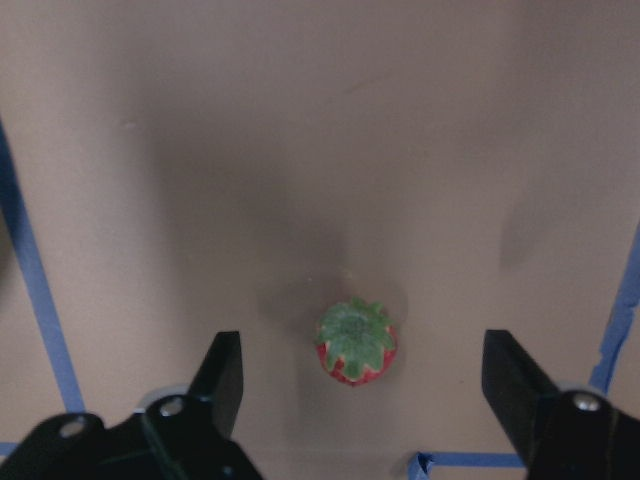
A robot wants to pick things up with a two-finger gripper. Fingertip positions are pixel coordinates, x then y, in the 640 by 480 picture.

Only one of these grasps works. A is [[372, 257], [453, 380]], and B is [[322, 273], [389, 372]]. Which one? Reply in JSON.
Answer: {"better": "B", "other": "slips"}

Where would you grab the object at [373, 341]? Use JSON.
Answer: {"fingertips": [[316, 259], [387, 385]]}

